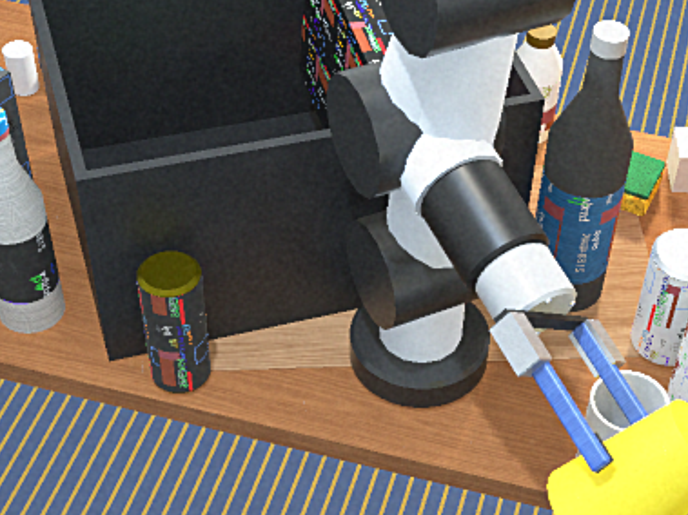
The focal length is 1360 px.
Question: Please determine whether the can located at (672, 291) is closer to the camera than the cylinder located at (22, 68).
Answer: Yes

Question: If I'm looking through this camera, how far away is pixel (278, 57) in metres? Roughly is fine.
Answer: Approx. 1.4 m

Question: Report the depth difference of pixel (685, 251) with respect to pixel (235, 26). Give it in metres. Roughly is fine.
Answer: Approx. -0.2 m

